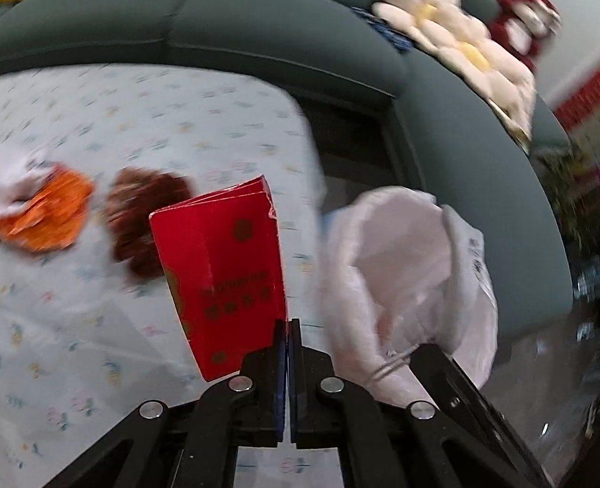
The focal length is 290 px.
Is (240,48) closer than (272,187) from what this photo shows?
No

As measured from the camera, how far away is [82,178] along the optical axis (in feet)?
0.697

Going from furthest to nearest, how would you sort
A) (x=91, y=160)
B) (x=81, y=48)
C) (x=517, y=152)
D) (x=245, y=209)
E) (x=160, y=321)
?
1. (x=517, y=152)
2. (x=81, y=48)
3. (x=91, y=160)
4. (x=160, y=321)
5. (x=245, y=209)

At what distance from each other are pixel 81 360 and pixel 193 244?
0.164 meters

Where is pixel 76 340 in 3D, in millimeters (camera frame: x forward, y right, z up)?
(165, -172, -74)

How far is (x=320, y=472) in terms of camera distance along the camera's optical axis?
0.190 metres

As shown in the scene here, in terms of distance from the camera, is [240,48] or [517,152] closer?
[240,48]

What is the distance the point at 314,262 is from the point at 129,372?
7.39 inches

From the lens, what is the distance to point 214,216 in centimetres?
10.4

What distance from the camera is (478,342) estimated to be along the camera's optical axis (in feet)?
1.004

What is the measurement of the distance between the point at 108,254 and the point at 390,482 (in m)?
0.244

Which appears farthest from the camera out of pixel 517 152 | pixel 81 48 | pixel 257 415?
pixel 517 152

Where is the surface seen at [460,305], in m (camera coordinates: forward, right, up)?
(0.124, 0.079, -0.029)

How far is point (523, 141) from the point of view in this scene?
2.685ft

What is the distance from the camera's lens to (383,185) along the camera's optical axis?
3.457 feet

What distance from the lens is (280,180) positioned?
298 mm

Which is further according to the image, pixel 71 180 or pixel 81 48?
pixel 81 48

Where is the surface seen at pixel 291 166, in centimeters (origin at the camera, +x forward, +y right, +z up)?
(31.2, -0.9, 8.5)

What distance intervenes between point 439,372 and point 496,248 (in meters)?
0.554

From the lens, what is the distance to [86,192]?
20.6 cm

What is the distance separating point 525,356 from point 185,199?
1.613m

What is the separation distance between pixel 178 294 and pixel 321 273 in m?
0.174

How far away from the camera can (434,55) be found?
0.894 m
